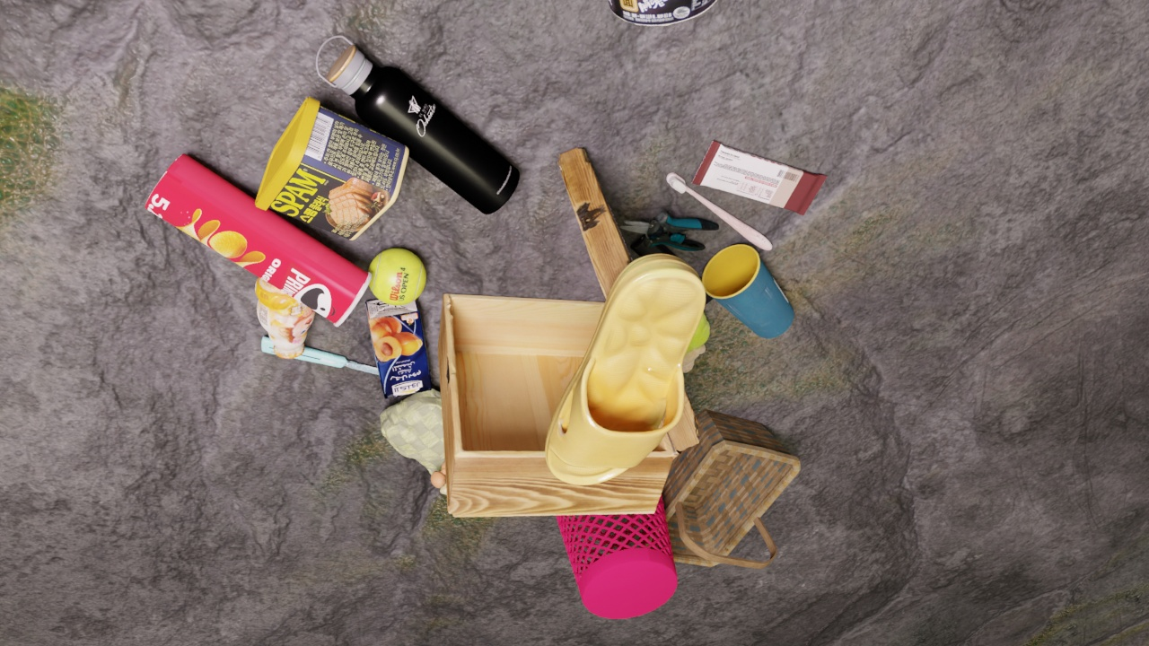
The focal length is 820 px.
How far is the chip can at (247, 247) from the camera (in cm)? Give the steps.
Edge pixels: (161, 177), (361, 300)
True span across the view ~ 24.5 cm
Span in pixels = sqrt((361 - 161)**2 + (300 - 177)**2) = 235 px
Distance from the camera = focal length * true span / span in pixels = 820 * 24.5 / 235 = 85.5 cm
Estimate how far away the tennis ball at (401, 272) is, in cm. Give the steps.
Edge pixels: (369, 272), (426, 272)
True span across the view ~ 6.5 cm
Span in pixels = 426 - 369 = 57 px
Distance from the camera = focal length * true span / span in pixels = 820 * 6.5 / 57 = 93.5 cm
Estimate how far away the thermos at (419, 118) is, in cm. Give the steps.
Edge pixels: (332, 61), (511, 196)
True span across the view ~ 22.6 cm
Span in pixels = sqrt((511 - 332)**2 + (196 - 61)**2) = 224 px
Distance from the camera = focal length * true span / span in pixels = 820 * 22.6 / 224 = 82.7 cm
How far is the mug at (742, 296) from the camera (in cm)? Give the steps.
Edge pixels: (721, 249), (776, 337)
True span across the view ~ 13.0 cm
Span in pixels = sqrt((776 - 721)**2 + (337 - 249)**2) = 104 px
Distance from the camera = focal length * true span / span in pixels = 820 * 13.0 / 104 = 102.5 cm
